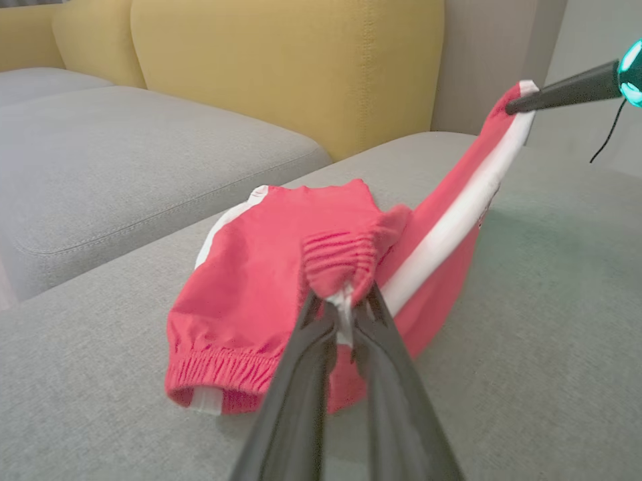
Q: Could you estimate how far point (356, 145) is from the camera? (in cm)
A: about 72.1 cm
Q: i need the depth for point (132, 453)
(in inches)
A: about 6.7 in
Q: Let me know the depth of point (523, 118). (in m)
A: about 0.258 m
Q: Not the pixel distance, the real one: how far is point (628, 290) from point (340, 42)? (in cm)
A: about 60.9 cm
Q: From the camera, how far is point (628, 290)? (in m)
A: about 0.273 m
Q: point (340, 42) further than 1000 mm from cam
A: no
